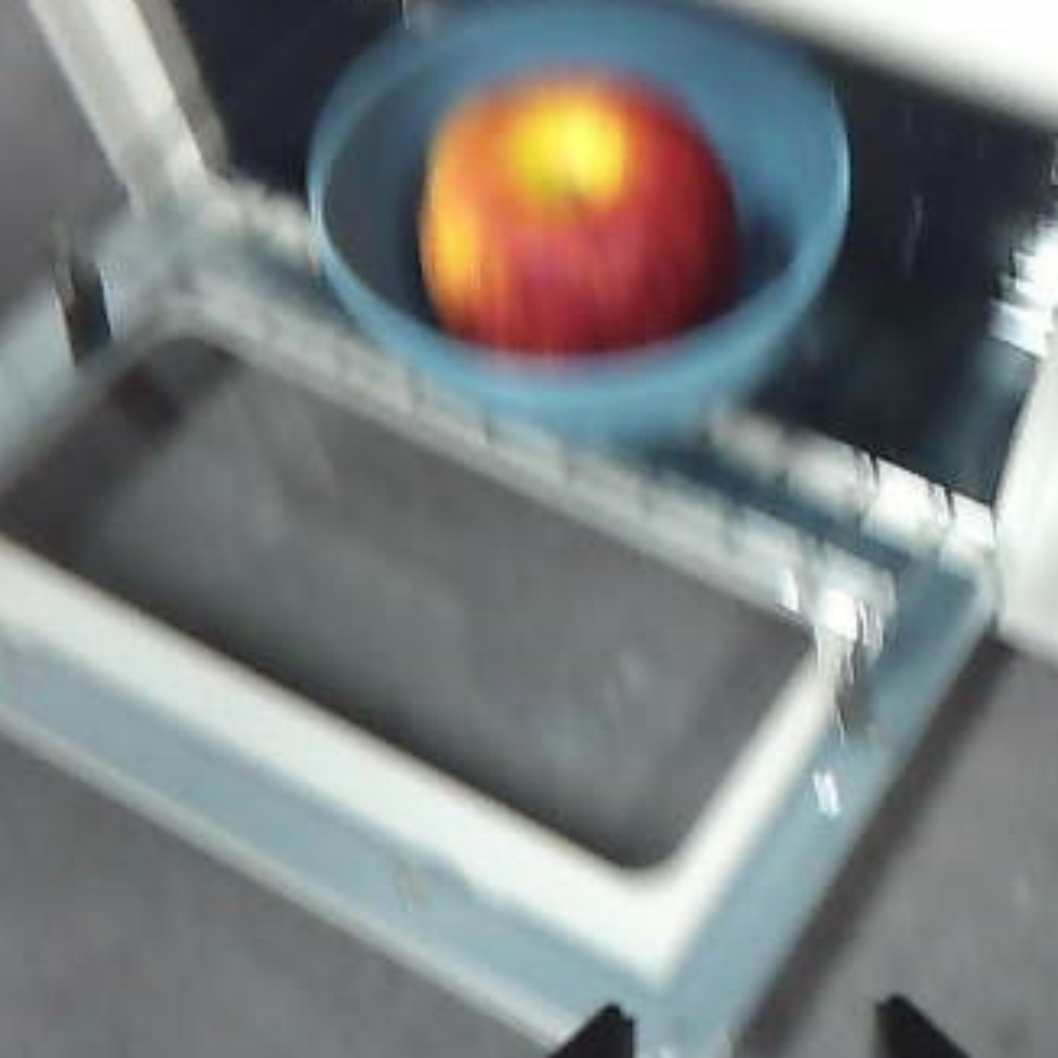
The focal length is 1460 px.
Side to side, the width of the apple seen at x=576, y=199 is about 74 mm.
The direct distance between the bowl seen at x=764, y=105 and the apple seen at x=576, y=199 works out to 46 mm.
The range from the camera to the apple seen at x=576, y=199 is 328 mm.
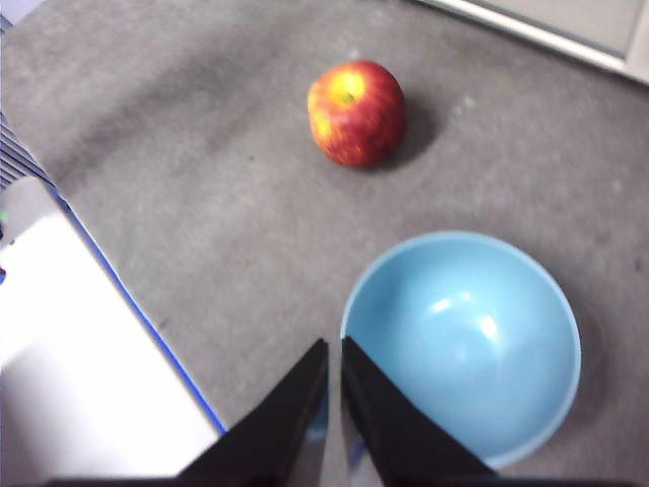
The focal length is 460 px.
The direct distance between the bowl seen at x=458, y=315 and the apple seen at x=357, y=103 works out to 160 mm.
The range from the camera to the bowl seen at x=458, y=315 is 294 mm.
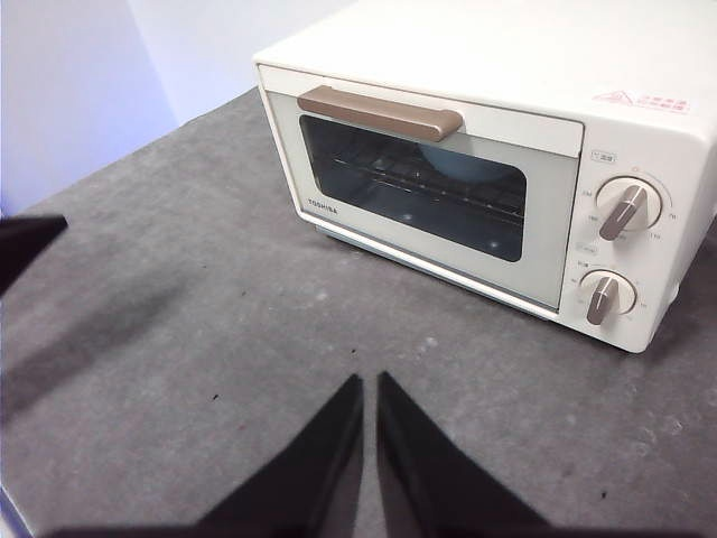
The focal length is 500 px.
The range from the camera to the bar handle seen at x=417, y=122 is 336 mm.
